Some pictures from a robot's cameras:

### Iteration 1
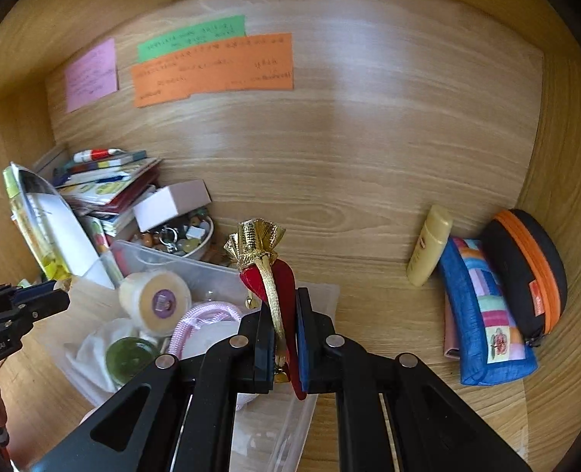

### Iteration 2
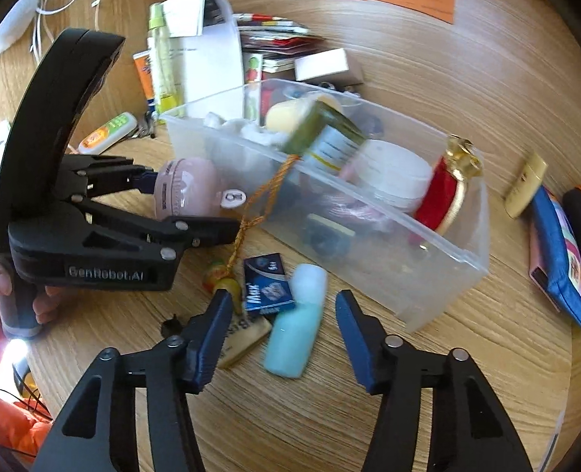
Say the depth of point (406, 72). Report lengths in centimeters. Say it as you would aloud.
Twenty-four centimetres.

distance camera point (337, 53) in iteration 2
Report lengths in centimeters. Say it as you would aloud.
Twenty-two centimetres.

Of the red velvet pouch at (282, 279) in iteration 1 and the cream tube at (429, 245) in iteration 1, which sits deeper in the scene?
The cream tube.

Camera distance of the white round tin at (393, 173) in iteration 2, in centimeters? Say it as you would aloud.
Fifteen centimetres.

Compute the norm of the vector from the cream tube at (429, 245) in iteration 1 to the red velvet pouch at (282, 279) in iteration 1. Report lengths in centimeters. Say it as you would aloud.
Twenty-one centimetres.

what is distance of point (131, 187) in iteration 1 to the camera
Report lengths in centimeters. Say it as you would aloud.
Twenty-three centimetres.

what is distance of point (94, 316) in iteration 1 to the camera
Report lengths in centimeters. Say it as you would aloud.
Twenty-two centimetres.

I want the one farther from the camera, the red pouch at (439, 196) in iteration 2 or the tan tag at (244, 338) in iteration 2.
The red pouch.

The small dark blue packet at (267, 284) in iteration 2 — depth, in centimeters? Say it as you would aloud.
Fourteen centimetres.

